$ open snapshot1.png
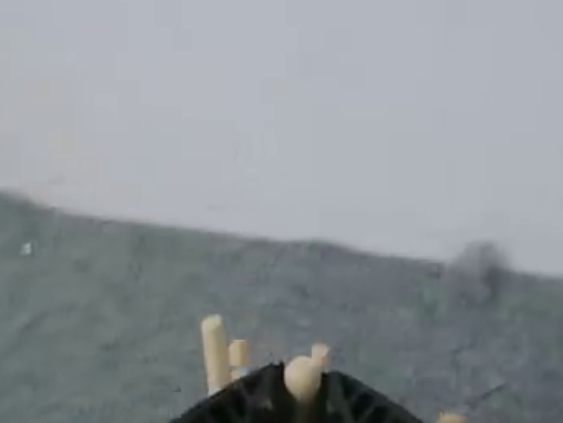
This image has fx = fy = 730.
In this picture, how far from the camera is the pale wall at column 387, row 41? 16.9 inches
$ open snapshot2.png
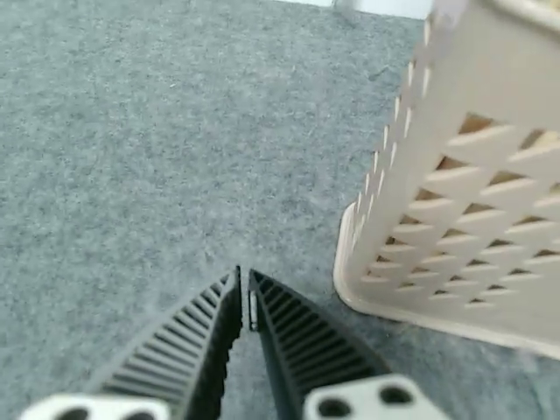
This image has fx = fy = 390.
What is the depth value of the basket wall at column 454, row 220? 4.8 inches
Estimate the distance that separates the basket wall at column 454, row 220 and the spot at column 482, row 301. 2.3 inches
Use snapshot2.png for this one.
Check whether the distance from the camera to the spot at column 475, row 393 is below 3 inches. no
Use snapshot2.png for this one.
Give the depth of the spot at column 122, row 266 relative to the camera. 7.6 inches
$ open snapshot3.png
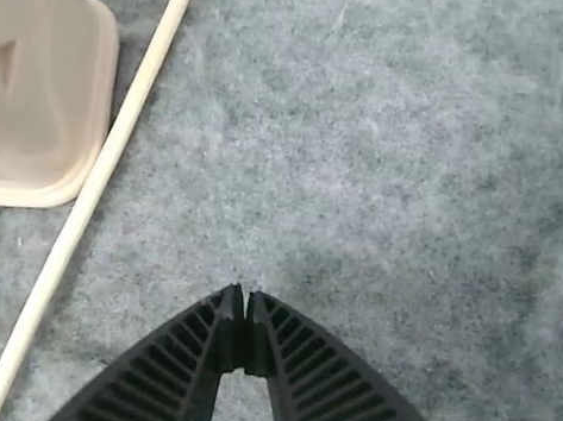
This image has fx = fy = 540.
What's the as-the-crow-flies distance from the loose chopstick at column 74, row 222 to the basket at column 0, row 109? 1.7 inches
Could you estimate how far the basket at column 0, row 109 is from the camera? 5.2 inches
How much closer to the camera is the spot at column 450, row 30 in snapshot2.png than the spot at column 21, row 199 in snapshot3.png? 3.0 inches
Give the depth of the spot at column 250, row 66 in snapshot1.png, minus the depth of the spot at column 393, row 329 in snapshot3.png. 13.7 inches
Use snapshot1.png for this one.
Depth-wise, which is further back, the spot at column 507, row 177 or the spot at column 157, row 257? the spot at column 157, row 257
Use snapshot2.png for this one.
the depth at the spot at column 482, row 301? 6.3 inches
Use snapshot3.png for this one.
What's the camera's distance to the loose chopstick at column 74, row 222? 6.4 inches
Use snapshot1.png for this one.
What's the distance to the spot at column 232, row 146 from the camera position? 21.4 inches
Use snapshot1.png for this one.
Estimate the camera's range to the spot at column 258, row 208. 22.5 inches
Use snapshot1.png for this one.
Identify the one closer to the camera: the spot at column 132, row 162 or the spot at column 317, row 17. the spot at column 317, row 17
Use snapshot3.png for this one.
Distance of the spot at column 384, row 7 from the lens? 6.5 inches
